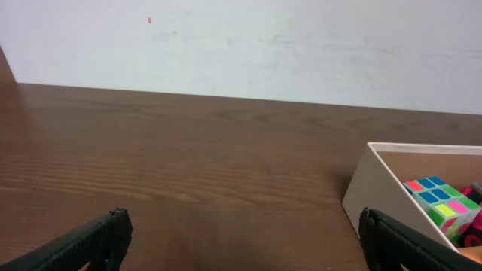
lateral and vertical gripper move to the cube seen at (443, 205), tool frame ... 21.6 cm right, 10.9 cm down
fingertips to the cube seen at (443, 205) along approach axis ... 13.0 cm
